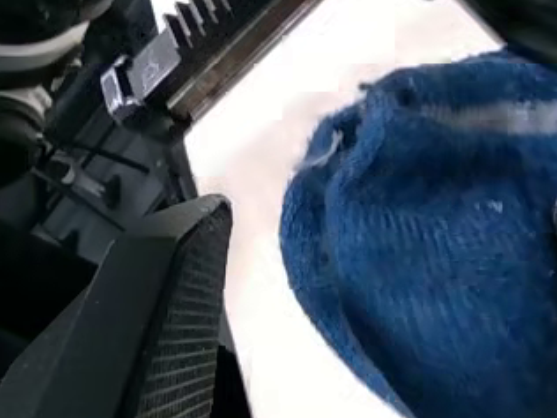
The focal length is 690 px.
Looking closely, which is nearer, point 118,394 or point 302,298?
point 118,394

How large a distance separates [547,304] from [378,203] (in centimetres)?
2.8

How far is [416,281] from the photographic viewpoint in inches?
3.80

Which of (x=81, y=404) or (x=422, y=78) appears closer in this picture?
(x=81, y=404)

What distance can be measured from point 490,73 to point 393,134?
0.020 m

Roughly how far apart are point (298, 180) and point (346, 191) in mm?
13

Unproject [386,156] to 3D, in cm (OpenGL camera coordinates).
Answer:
(1.6, 0.8, -10.3)

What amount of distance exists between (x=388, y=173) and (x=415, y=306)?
0.85 inches

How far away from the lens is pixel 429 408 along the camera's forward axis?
0.322ft

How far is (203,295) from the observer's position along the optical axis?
0.092 meters

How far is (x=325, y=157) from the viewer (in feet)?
0.373

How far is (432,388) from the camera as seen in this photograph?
97 mm

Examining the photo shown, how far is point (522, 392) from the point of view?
0.093 meters

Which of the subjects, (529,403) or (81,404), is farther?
(529,403)

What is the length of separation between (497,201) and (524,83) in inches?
0.82

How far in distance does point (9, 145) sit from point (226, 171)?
91mm

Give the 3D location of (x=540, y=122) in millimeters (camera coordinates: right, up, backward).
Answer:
(39, 13, -99)

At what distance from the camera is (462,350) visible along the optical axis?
0.304 feet

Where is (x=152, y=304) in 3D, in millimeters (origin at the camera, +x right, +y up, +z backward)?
(-12, -9, -70)

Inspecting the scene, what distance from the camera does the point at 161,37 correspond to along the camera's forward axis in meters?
0.102

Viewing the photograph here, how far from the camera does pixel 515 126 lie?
4.02 inches
